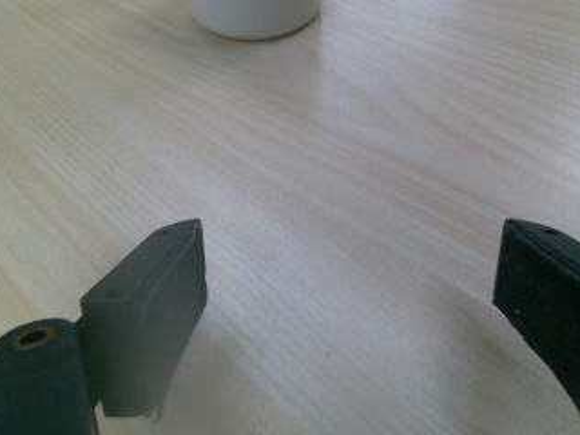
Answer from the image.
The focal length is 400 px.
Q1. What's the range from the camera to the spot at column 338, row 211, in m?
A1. 0.134 m

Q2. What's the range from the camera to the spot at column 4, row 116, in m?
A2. 0.175 m

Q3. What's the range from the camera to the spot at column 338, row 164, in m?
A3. 0.146 m

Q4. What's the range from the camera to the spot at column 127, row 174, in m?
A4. 0.150 m

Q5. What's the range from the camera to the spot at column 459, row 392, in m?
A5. 0.099 m

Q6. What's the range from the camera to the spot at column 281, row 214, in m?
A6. 0.135 m

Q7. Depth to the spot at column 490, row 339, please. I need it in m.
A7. 0.106 m

